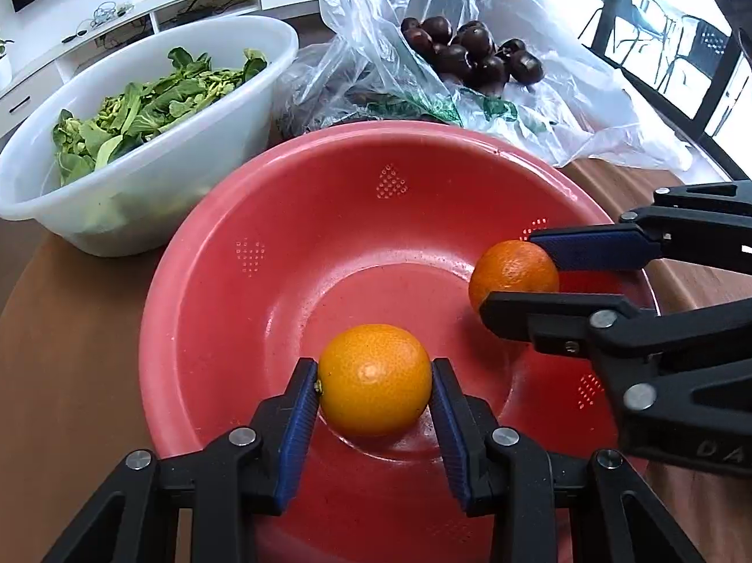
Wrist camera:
> Teleop here, how wide is the smooth orange at (375, 371) so I can set the jaws?
About 0.035 m across.
> please estimate depth for the red bowl
Looks like 0.176 m.
> Which of the smooth orange at (375, 371) and the white tub is at the front, depth-wise?
The smooth orange is closer.
